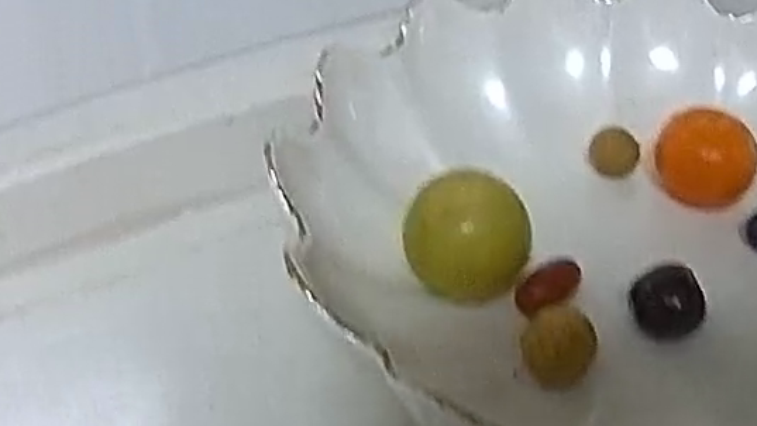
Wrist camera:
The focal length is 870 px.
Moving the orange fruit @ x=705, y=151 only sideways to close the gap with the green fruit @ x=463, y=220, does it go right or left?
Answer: left
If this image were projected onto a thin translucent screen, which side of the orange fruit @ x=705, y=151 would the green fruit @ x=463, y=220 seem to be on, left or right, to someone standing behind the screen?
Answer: right
